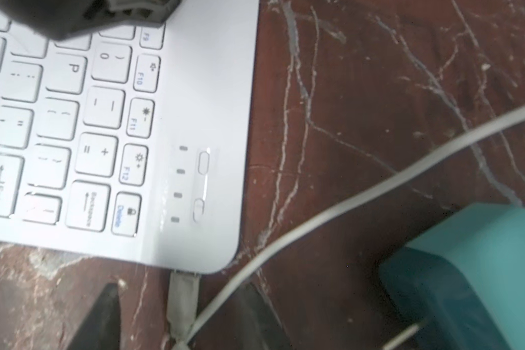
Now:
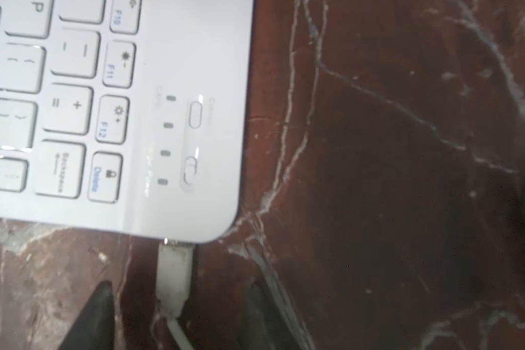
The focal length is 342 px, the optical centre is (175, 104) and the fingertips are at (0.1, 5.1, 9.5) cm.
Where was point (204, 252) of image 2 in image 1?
[209, 282]
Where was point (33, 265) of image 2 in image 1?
[62, 288]
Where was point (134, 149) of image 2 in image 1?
[151, 191]
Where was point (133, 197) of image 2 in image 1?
[150, 232]
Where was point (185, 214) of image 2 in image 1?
[193, 248]
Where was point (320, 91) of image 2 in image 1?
[309, 145]
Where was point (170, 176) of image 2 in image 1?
[181, 214]
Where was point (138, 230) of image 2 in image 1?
[153, 261]
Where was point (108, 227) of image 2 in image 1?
[128, 258]
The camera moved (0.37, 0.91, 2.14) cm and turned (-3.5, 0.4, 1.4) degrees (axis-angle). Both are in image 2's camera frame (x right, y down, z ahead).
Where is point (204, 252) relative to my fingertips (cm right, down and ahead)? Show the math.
Match in image 1: (209, 282)
Lens distortion: small
Corrected for the turn = (209, 282) rotated by (3.5, -0.4, -1.4) degrees = (210, 255)
Shift in x = 210 - 204 = 6 px, too small to triangulate
Depth ≈ 10.7 cm
Right of the camera ≈ 0.9 cm
Down from the camera ≈ 4.3 cm
From the fingertips = (right, down, depth) - fingertips = (0.9, 4.3, 10.7) - (0.1, 5.1, 9.5) = (0.8, -0.8, 1.2) cm
Would closing now pinch that exact spot? maybe
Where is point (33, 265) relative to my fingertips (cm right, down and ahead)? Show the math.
Match in image 1: (62, 288)
Lens distortion: small
Corrected for the turn = (62, 288) rotated by (3.5, -0.4, -1.4) degrees = (67, 265)
Shift in x = 67 - 33 = 34 px
Pixels from centre = 67 - 175 = -108 px
Depth = (focal length * move right - pixels from centre * move ahead) / shift = (342 * 0.37 - (-108) * 2.14) / 34 = (126.54 - (-231.12)) / 34 = 357.66 / 34 = 10.5 cm
Right of the camera ≈ -4.4 cm
Down from the camera ≈ 4.6 cm
From the fingertips = (right, down, depth) - fingertips = (-4.4, 4.6, 10.5) - (0.1, 5.1, 9.5) = (-4.5, -0.5, 1.0) cm
Would closing now pinch that exact spot? maybe
